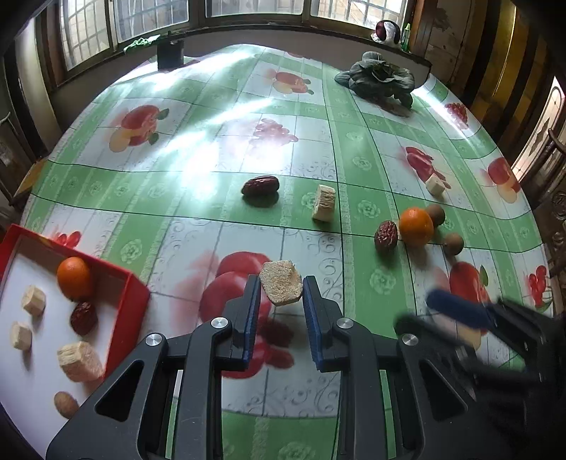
Question: Quick one: the surface at <350, 346> or the pale chunk near <323, 202>, which is farther out from the camera?
Answer: the pale chunk near <323, 202>

Question: Going by depth from the camera, is the surface at <212, 334> the nearer one relative to the red tray near <129, 293>?
Answer: yes

Question: The dark leafy vegetable near <376, 76> is less than 9 inches from camera, true?
Answer: no

Question: Is the beige crumbly fruit chunk near <281, 287> less than 8 inches out from the lens?
Answer: yes

Question: What is the Euclidean distance between the dark leafy vegetable near <376, 76> and the pale chunk near <323, 202>?
Answer: 14.7 inches

Question: The surface at <363, 300> — depth?
Answer: 5.5 inches

